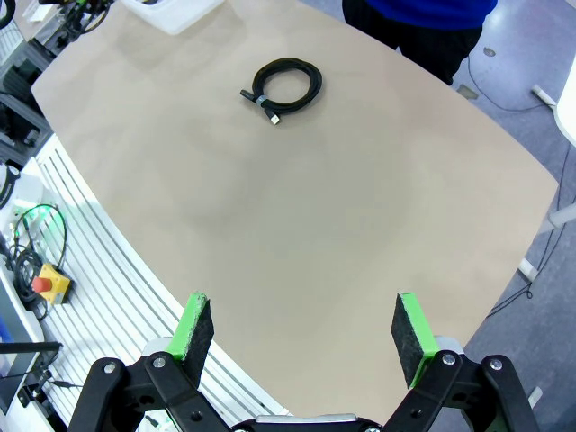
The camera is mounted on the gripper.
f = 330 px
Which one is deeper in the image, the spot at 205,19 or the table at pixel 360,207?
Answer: spot at 205,19
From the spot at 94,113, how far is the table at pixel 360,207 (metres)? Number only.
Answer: 0.599
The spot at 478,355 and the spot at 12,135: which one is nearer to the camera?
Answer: spot at 478,355
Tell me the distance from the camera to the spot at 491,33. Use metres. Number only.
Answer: 1.533
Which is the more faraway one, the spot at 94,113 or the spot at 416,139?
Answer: spot at 94,113
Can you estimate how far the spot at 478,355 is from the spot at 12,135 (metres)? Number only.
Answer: 2.930
